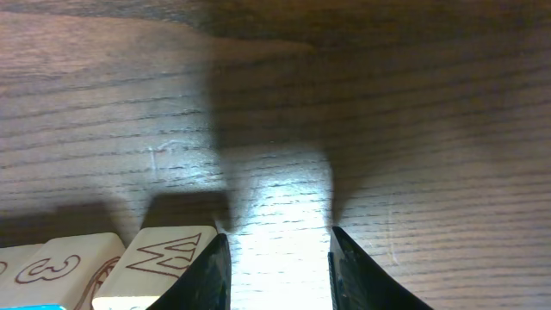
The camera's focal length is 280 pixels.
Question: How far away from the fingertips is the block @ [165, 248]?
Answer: Close to 3.6 cm.

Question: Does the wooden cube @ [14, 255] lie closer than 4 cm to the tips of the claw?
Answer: nope

